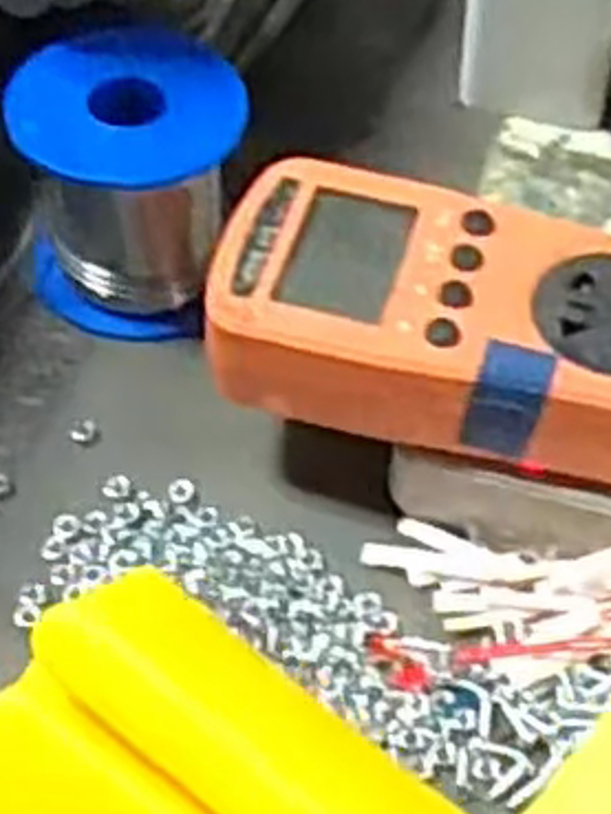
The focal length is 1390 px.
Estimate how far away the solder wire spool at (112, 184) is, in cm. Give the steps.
Edges: (128, 28), (128, 341)
Actual size: about 9.3 cm
Size in the image = 341 - 28 = 313 px
Distance from the camera = focal length * actual size / size in the image = 1390 * 9.3 / 313 = 41.3 cm
